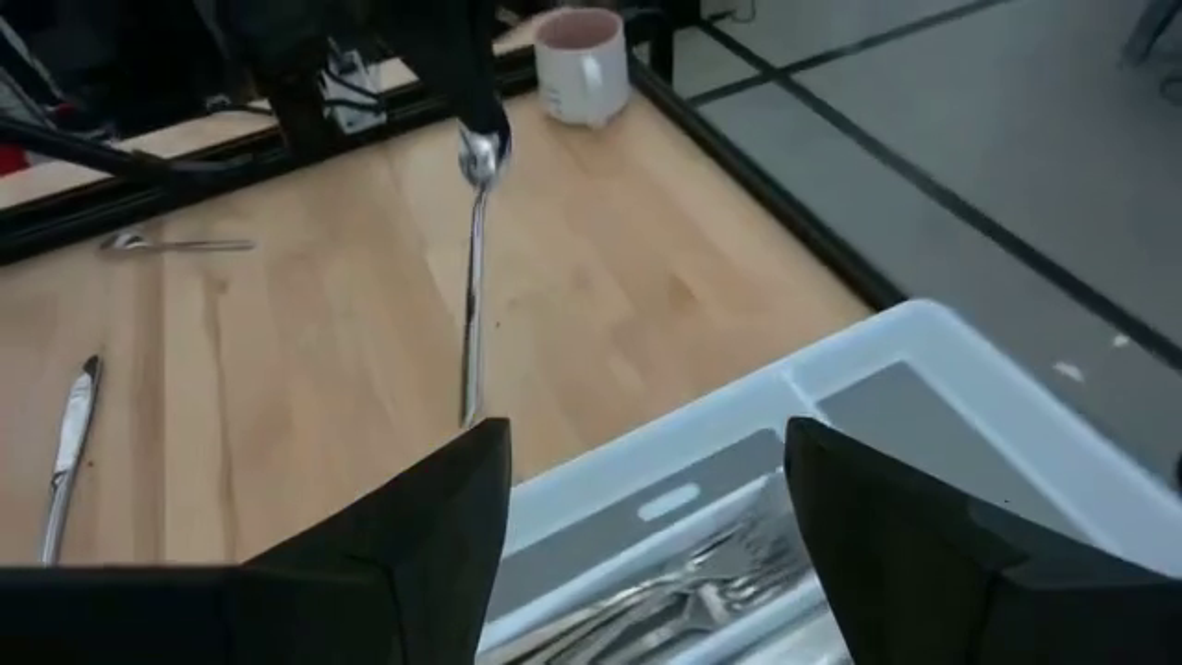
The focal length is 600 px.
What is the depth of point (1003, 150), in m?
1.910
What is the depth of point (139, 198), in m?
0.621
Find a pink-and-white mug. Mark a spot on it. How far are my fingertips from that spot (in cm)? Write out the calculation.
Where the fingertips would meet: at (651, 437), depth: about 10.9 cm
Pink-and-white mug: at (582, 67), depth: about 59.9 cm
Ahead = object depth - fingertip depth = 59.9 - 10.9 = 49.0 cm
Right of the fingertips: about -2.1 cm
Down from the fingertips: about -28.9 cm
Total distance = sqrt(ahead^2 + right^2 + down^2) = sqrt(49.0^2 + (-2.1)^2 + (-28.9)^2) = 56.9 cm
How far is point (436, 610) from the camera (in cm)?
6.9
